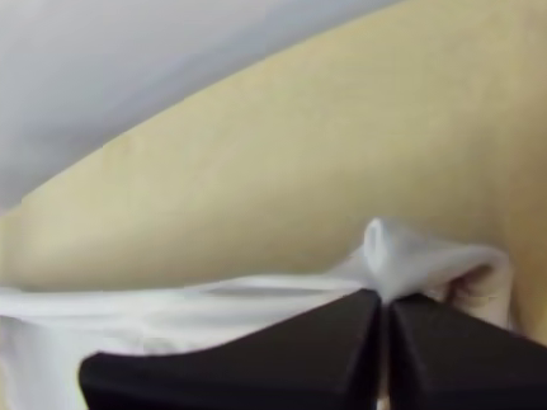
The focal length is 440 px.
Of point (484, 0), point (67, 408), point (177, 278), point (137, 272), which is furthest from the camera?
point (67, 408)

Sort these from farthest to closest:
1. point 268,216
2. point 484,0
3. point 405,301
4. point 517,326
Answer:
point 268,216 → point 484,0 → point 517,326 → point 405,301

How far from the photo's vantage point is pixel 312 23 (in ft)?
1.084

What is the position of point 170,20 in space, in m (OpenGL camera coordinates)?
(-0.089, 0.142, -0.321)

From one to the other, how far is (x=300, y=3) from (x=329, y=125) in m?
0.158

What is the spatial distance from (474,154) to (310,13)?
0.215 m

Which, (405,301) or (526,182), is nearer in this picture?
(405,301)

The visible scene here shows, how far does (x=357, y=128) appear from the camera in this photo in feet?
0.628

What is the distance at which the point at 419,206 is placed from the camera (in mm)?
169

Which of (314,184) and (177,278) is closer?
(314,184)

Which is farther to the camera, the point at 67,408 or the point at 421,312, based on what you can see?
the point at 67,408

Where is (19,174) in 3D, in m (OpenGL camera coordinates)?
(-0.404, 0.039, -0.597)

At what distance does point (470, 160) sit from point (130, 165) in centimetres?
23.2

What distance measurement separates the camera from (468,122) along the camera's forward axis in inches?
6.28

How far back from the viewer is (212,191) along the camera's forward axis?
24.4 centimetres

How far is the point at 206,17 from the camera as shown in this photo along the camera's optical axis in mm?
319

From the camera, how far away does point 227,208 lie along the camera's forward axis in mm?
234

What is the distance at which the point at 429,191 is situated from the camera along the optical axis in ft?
0.548

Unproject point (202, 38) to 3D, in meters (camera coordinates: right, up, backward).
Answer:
(-0.065, 0.136, -0.346)

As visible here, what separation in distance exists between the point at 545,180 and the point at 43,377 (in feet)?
1.474

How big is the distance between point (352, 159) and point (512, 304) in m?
0.093

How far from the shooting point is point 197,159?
25.6 cm
